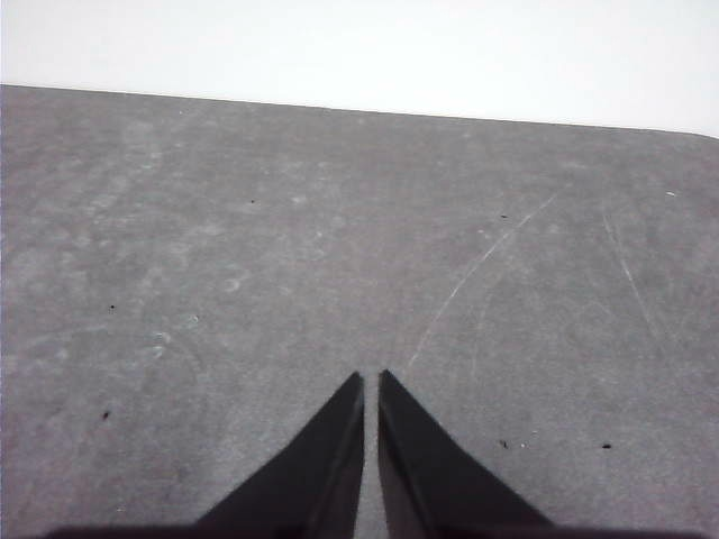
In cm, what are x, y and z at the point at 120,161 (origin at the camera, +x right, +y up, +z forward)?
(-24.1, 10.4, 49.5)

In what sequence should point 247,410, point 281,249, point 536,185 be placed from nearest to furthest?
point 247,410 < point 281,249 < point 536,185

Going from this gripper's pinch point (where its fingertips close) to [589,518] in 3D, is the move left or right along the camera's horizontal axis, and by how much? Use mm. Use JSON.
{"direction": "right", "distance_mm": 97}

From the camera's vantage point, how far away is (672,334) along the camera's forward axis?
340mm

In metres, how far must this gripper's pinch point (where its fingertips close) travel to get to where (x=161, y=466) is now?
0.154

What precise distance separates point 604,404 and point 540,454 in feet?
0.188

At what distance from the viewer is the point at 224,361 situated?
28.6 cm

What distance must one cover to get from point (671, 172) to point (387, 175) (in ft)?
1.112

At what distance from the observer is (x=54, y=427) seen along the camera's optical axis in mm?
241

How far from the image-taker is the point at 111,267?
350 millimetres

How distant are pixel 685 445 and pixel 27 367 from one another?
0.347m

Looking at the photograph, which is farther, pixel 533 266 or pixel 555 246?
pixel 555 246

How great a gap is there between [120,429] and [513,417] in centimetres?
19.8

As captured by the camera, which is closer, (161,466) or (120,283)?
(161,466)

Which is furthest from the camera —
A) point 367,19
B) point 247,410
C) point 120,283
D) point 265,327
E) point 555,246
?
point 367,19

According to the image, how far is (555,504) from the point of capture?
230 millimetres

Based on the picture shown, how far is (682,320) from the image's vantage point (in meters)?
0.353

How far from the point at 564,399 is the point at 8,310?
1.082 feet

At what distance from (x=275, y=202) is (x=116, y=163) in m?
0.170

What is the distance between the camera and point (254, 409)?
0.854 ft

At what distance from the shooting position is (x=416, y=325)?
1.071 ft

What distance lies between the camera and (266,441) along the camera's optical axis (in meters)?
0.245

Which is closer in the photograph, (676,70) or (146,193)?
(146,193)

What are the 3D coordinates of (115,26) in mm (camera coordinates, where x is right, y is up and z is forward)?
(-311, 297, 625)

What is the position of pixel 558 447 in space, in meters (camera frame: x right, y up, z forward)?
(0.096, -0.091, 0.256)

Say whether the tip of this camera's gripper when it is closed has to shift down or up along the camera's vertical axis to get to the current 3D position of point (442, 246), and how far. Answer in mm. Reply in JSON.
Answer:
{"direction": "up", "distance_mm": 47}

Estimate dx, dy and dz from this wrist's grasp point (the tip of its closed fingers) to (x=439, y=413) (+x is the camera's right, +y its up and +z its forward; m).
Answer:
(0.037, -0.047, 0.144)
